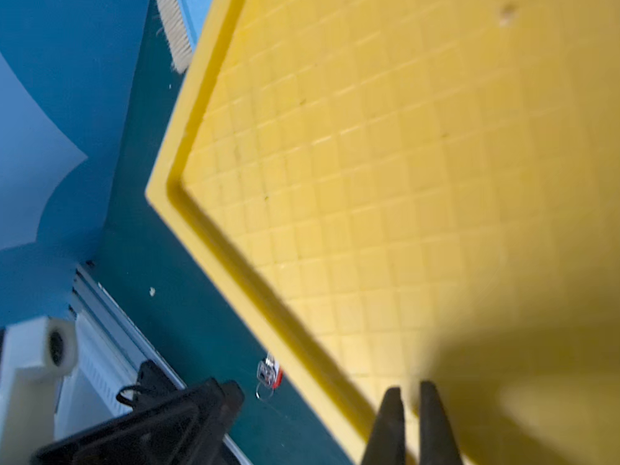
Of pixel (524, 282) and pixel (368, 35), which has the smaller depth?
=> pixel (524, 282)
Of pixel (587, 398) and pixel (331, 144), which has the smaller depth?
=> pixel (587, 398)
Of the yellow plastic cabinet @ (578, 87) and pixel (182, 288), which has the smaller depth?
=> yellow plastic cabinet @ (578, 87)
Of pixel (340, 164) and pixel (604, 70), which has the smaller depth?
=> pixel (604, 70)
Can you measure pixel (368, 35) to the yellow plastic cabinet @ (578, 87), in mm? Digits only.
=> 56
